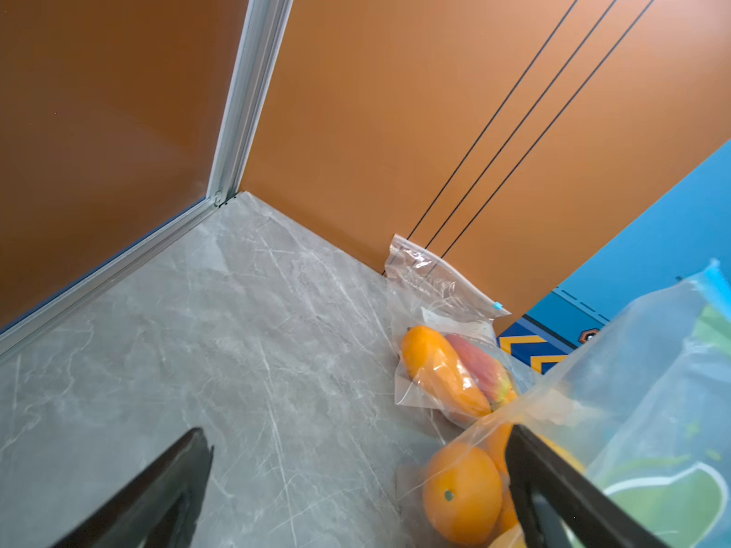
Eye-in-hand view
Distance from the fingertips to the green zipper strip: 19 centimeters.
